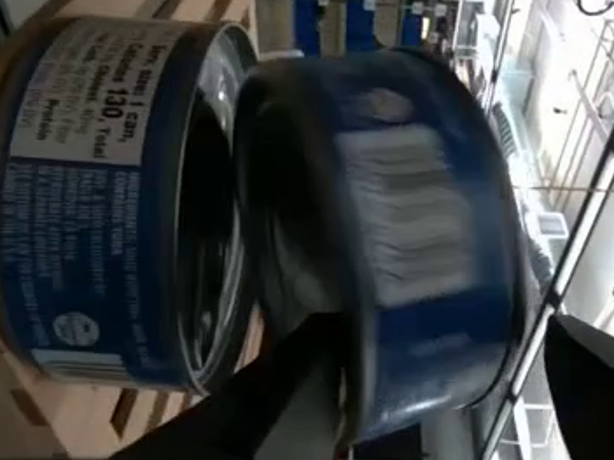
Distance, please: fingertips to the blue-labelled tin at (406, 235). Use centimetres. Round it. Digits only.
2
